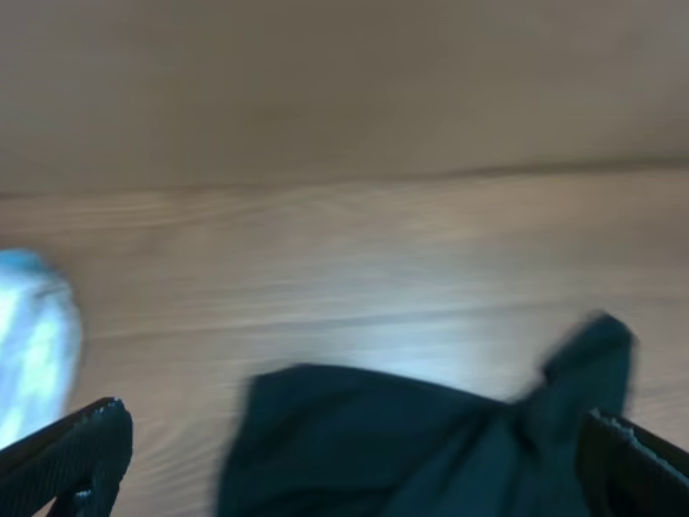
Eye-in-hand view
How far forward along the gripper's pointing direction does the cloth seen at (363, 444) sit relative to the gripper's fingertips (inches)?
about 9.5 inches
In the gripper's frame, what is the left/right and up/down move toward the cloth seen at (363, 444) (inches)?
right by 0.2 inches, down by 10.7 inches
